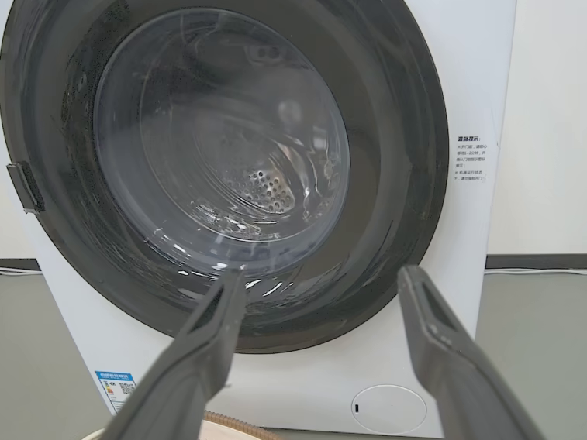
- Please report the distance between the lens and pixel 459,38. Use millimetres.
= 343
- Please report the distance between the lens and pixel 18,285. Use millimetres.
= 1221
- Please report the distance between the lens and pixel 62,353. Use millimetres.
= 871
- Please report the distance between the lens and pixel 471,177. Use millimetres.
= 385
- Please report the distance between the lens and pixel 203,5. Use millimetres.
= 359
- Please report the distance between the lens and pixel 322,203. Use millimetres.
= 427
